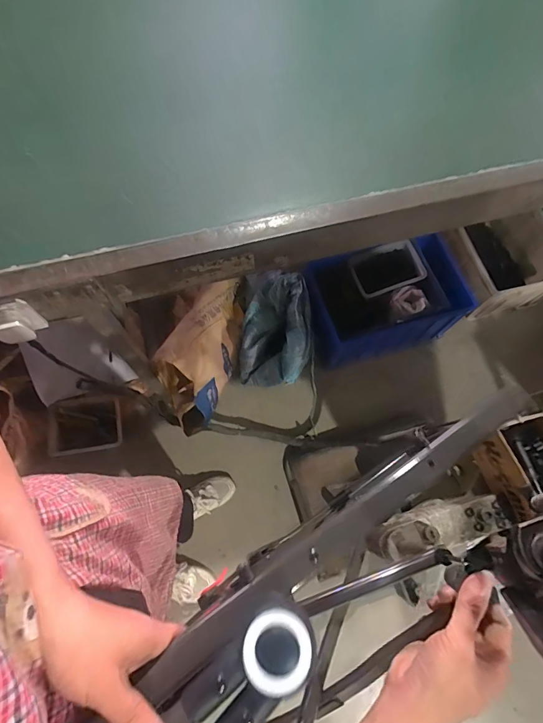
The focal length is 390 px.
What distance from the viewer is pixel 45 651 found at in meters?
0.258

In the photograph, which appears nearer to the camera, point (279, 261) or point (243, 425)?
point (279, 261)

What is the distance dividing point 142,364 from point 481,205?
861mm

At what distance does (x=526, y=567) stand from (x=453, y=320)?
1282mm

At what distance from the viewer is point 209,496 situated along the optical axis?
1189 millimetres

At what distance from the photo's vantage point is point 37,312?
2.174ft

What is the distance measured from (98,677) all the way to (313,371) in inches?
46.53

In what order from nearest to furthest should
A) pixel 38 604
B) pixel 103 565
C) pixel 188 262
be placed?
pixel 38 604
pixel 103 565
pixel 188 262

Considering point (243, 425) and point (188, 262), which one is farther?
point (243, 425)

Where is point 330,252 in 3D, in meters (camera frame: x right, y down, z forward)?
(0.119, -0.220, 0.779)

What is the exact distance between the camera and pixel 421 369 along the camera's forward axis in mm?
1388

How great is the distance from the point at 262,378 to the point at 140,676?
98.1 cm

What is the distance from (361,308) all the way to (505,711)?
123.2cm

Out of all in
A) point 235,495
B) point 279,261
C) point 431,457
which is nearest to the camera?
point 431,457

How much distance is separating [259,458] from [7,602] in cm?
109.9

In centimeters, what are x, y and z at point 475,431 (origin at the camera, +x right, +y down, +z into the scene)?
(20.8, 7.1, 39.5)

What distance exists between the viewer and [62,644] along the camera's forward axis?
0.263 meters

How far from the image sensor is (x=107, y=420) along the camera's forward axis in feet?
4.218

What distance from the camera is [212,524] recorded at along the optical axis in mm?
1235

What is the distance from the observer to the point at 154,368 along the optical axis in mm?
1047

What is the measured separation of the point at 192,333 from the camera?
1.093 m

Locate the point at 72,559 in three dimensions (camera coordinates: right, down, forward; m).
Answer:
(-0.205, 0.205, 0.400)

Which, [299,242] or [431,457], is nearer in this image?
[431,457]
